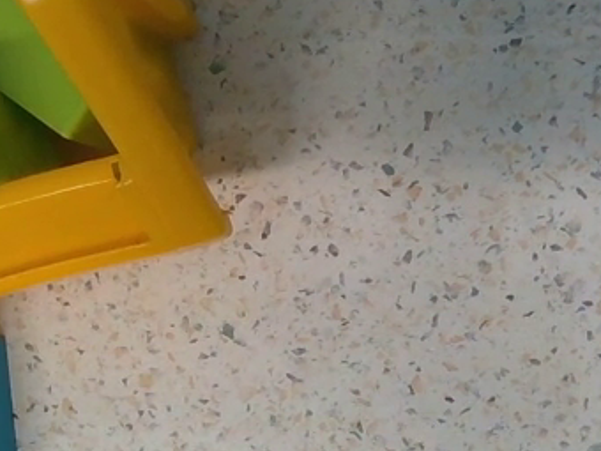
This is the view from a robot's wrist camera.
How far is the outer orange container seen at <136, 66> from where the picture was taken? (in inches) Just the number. 5.0
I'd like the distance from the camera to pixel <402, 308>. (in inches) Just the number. 6.8
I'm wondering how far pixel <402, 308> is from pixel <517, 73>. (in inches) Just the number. 2.5
